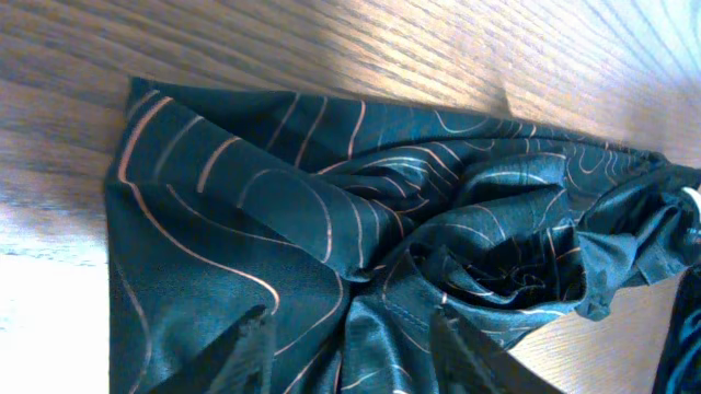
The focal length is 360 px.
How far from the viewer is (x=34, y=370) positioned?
0.352ft

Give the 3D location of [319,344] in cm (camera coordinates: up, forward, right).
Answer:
(-5.9, 14.3, -1.4)

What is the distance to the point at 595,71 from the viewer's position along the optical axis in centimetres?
25.8

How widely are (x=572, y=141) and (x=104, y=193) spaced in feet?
0.88

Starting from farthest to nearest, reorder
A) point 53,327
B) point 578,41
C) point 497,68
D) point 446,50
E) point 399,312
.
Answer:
1. point 578,41
2. point 497,68
3. point 446,50
4. point 399,312
5. point 53,327

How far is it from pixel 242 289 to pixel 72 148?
66mm

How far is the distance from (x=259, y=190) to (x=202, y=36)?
5.4 centimetres

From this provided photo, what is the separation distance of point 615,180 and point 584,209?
5.0cm

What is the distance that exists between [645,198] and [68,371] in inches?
14.11

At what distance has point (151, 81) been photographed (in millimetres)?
110

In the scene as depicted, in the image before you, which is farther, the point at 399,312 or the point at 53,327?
the point at 399,312

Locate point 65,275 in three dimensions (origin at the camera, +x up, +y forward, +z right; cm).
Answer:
(-2.4, 10.7, -8.8)

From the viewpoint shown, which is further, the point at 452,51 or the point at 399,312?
the point at 452,51

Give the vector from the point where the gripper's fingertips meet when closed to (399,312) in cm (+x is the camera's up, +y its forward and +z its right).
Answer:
(-1.2, 4.7, 1.9)

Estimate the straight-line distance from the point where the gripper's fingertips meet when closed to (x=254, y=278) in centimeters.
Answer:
4.2

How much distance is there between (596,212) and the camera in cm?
25.1

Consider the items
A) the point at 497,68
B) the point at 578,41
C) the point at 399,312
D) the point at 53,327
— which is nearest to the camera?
the point at 53,327

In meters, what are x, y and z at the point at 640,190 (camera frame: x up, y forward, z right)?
(0.005, 0.270, 0.220)

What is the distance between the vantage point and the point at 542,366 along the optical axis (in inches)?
11.68

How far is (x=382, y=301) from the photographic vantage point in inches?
5.61

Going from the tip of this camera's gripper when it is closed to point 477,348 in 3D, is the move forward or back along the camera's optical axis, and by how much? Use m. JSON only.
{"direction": "back", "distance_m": 0.027}

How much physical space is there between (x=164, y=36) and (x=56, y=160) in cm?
4.9

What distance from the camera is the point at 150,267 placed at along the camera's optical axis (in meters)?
0.11

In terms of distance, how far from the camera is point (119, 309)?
0.11 metres

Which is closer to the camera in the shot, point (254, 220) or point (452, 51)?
point (254, 220)

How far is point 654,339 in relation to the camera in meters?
0.46

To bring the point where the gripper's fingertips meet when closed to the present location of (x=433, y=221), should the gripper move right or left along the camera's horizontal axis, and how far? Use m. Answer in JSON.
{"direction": "right", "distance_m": 0.034}
